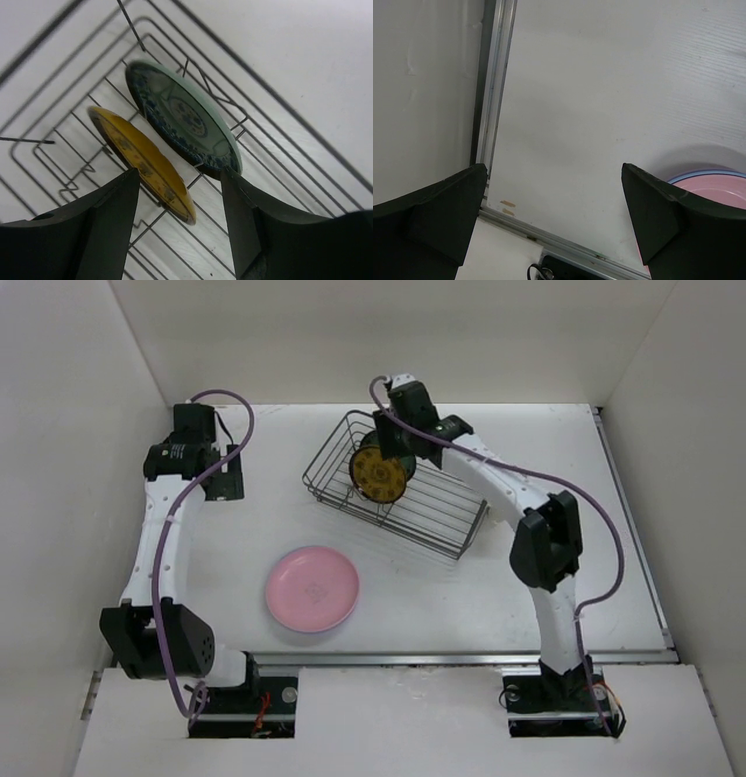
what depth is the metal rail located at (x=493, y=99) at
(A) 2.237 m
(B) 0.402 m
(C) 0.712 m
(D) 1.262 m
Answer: B
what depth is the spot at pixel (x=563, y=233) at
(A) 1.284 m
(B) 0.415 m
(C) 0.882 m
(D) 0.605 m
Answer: B
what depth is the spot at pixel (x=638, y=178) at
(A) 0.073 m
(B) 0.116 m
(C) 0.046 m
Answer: B
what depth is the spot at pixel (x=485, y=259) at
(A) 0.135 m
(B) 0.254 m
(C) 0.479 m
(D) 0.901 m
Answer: C
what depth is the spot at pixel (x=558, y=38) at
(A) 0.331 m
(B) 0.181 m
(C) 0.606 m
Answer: A
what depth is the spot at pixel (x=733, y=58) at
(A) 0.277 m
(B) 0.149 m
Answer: A
